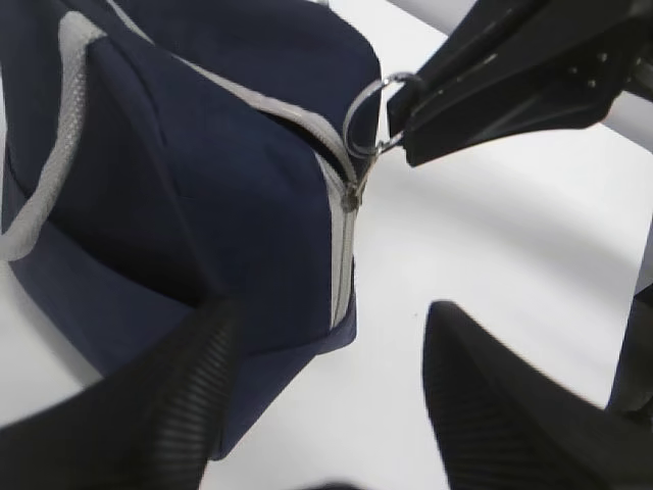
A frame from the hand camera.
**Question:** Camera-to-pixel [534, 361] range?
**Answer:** Somewhere near 39.8 cm.

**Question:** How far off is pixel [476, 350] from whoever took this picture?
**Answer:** About 9.3 cm.

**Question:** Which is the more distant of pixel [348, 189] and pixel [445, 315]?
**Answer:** Pixel [348, 189] is the farther one.

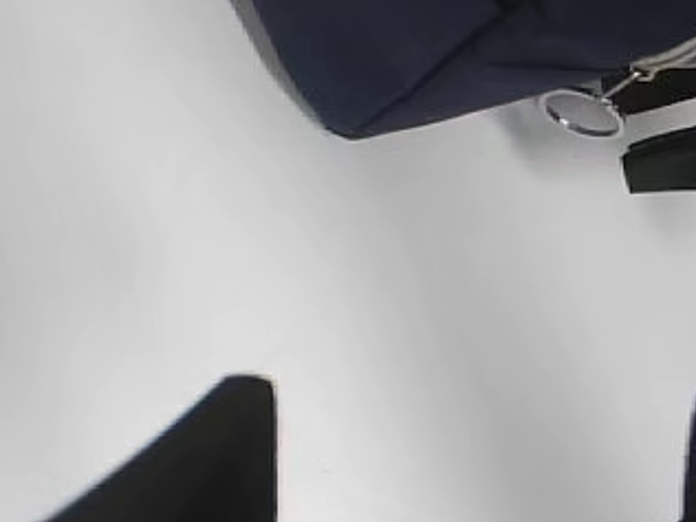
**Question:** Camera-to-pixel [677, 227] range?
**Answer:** Somewhere near 40.2 cm.

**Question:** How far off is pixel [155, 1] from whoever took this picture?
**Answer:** About 36.2 cm.

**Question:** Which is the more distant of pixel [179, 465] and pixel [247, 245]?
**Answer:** Pixel [247, 245] is the farther one.

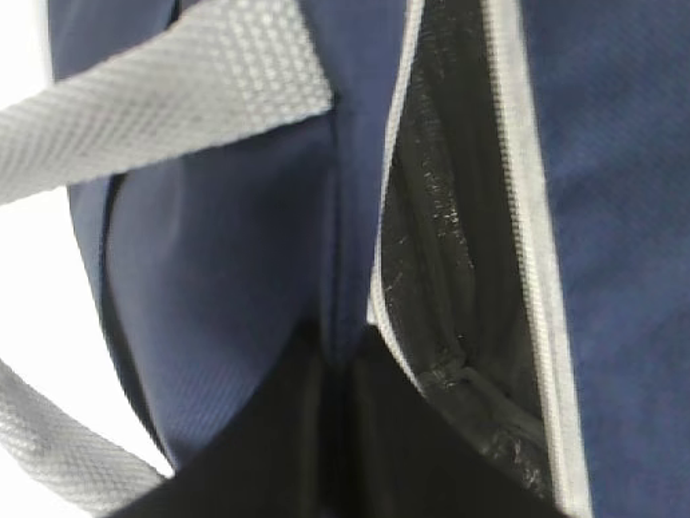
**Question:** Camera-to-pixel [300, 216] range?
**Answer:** Somewhere near 11.8 cm.

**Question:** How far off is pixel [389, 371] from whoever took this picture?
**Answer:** About 9.9 cm.

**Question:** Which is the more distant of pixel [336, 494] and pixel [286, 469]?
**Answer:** Pixel [336, 494] is the farther one.

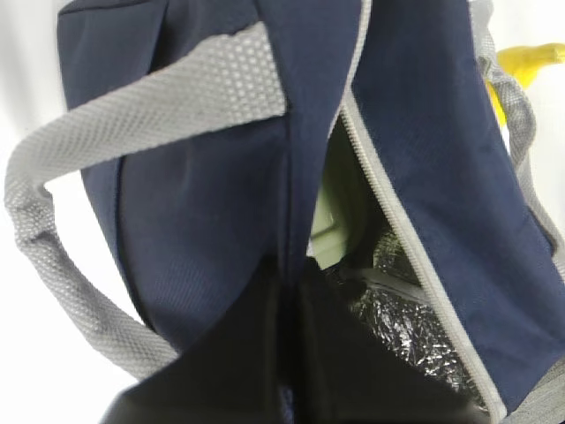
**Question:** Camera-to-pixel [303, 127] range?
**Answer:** Somewhere near 9.9 cm.

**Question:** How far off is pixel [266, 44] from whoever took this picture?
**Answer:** About 9.2 cm.

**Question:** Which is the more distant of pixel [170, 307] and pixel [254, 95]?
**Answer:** Pixel [170, 307] is the farther one.

